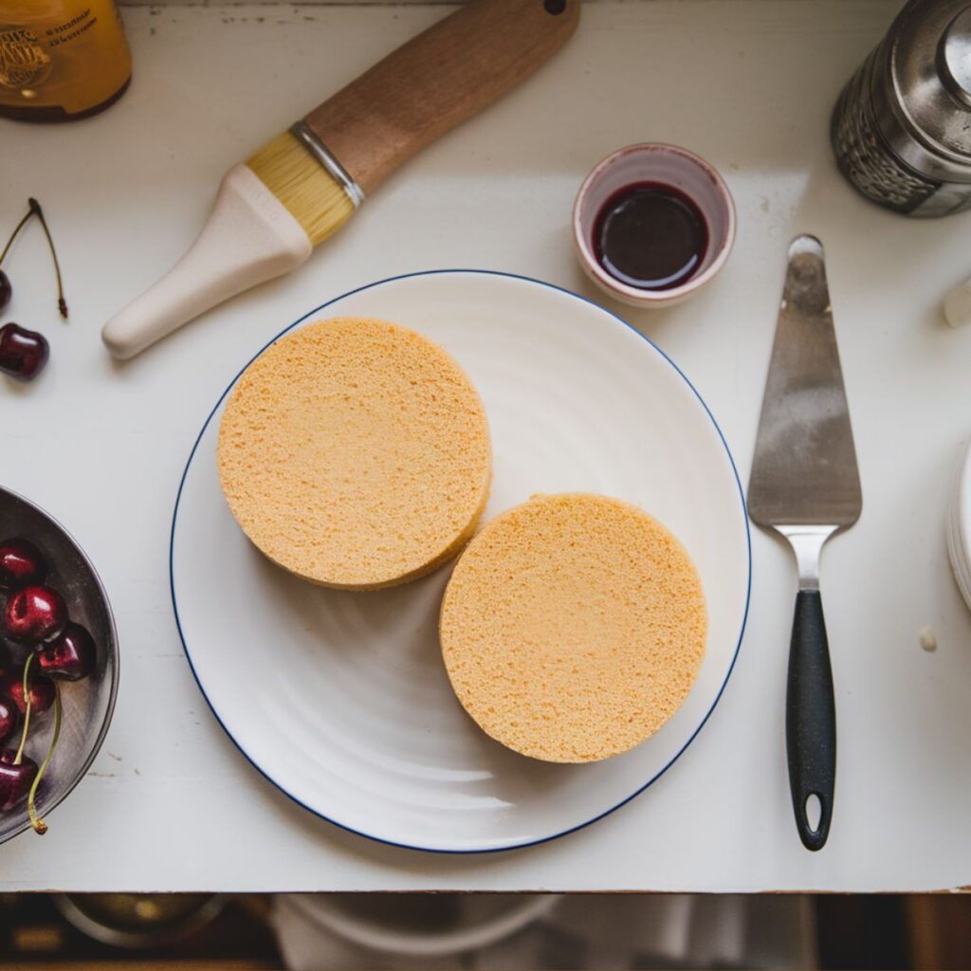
Prompt: How far is the small ceramic bowl at 668,174 from me, looking through this camera, in m? Roughly is fine. Return JSON.
Response: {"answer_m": 0.64}

Prompt: Length of the straight line joining the round sponge cake layer at 355,453 and the metal cake server at 807,513, in m? Roughly is fine. Return JSON.
Response: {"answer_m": 0.20}

Prompt: How far back from the lens is the metal cake server at 807,513, in m? Roughly is fine. Return JSON.
Response: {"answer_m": 0.63}

